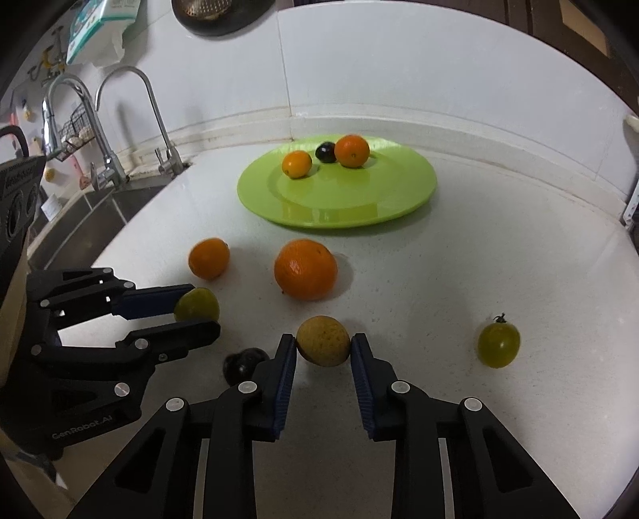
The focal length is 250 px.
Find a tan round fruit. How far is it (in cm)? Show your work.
Location: (322, 337)
Edges: (297, 341), (350, 341)
Span in pixels = 350 - 297 = 53 px
True span ~ 2.5 cm
Depth = focal length * true span / span in pixels = 250 * 2.5 / 53 = 11.8 cm
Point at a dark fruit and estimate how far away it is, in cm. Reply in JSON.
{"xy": [238, 368], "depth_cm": 11.4}
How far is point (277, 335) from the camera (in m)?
0.151
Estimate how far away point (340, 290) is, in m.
0.169
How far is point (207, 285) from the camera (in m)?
0.183
